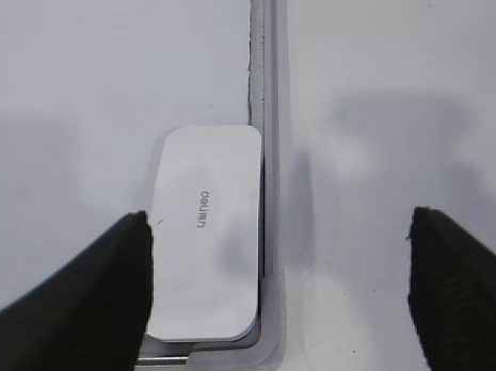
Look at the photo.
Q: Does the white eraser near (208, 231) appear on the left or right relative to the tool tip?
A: left
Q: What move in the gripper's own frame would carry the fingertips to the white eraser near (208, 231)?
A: left by 3.6 cm / down by 9.4 cm / forward by 13.9 cm
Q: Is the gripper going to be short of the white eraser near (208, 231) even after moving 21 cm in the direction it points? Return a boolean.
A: false
